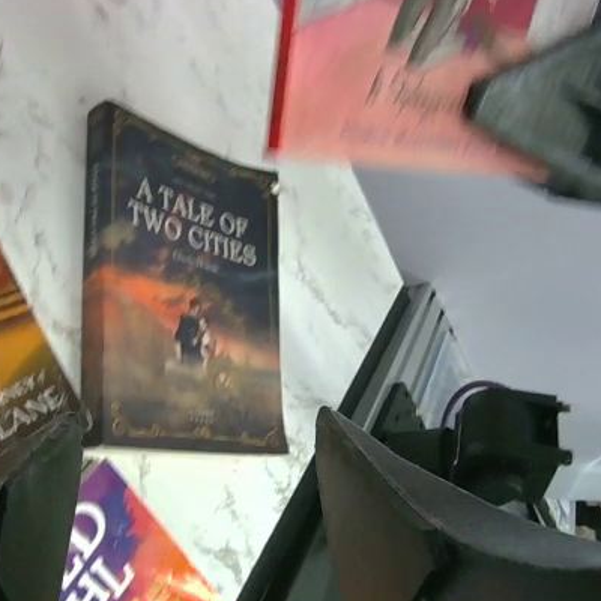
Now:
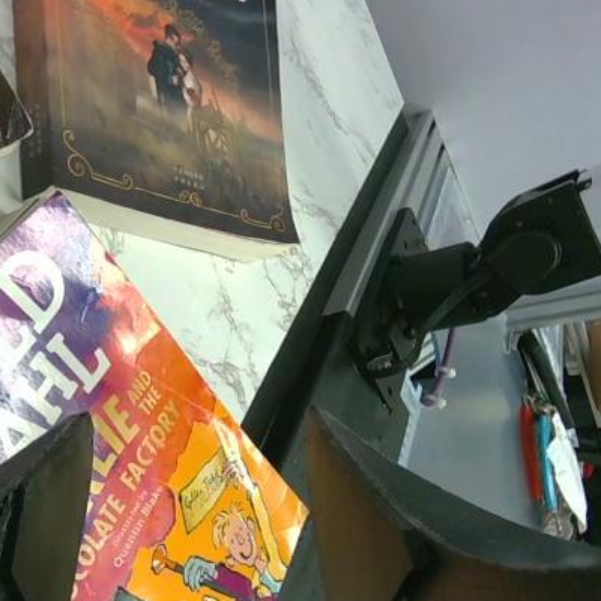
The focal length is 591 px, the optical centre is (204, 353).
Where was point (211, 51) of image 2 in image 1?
[225, 310]
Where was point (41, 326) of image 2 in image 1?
[87, 555]
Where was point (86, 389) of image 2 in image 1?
[115, 596]
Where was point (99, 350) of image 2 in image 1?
[127, 566]
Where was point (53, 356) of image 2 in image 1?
[94, 575]
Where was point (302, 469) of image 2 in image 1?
out of view
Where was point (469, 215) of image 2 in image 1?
[468, 373]
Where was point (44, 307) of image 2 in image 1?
[90, 540]
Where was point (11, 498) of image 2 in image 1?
on the gripper
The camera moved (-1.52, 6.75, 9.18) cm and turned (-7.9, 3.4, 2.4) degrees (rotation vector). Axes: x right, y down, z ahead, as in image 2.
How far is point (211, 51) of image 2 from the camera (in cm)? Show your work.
Same point in image 1: (225, 310)
Lens distortion: small
Without the rotation = (225, 310) rotated by (7.9, -3.4, -2.4) degrees = (186, 227)
Parallax in y = 227 - 51 = 176 px
Pixels from centre = 227 - 353 = -126 px
Depth = (focal length · move down - pixels from centre · move ahead) / parallax = (591 · 6.75 - (-126) · 9.18) / 176 = (3989.25 - (-1156.68)) / 176 = 5145.93 / 176 = 29.2 cm
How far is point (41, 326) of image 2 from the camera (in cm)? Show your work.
Same point in image 1: (87, 555)
Lens distortion: small
Without the rotation = (87, 555) rotated by (7.9, -3.4, -2.4) degrees = (62, 475)
Parallax in y = 475 - 326 = 149 px
Pixels from centre = 475 - 353 = 122 px
Depth = (focal length · move down - pixels from centre · move ahead) / parallax = (591 · 6.75 - 122 · 9.18) / 149 = (3989.25 - 1119.96) / 149 = 2869.29 / 149 = 19.3 cm
